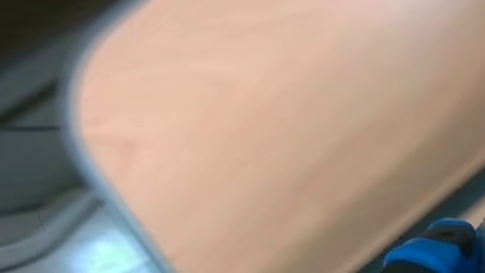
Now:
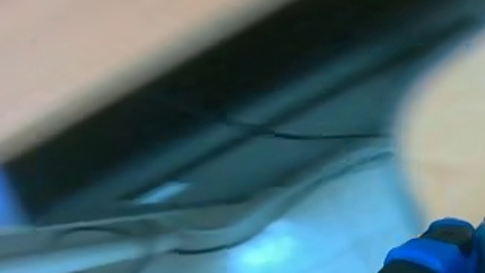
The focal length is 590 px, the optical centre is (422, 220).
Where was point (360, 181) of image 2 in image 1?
hidden
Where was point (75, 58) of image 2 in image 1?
out of view
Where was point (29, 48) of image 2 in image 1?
out of view
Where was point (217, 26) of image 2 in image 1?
out of view
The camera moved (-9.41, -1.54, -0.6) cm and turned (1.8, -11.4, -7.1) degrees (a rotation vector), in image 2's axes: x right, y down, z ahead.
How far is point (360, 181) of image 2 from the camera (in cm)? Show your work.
Match in image 1: hidden, so can't triangulate
Depth ≈ 103.1 cm
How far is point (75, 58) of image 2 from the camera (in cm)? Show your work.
Match in image 1: out of view, so can't triangulate
Depth ≈ 34.8 cm
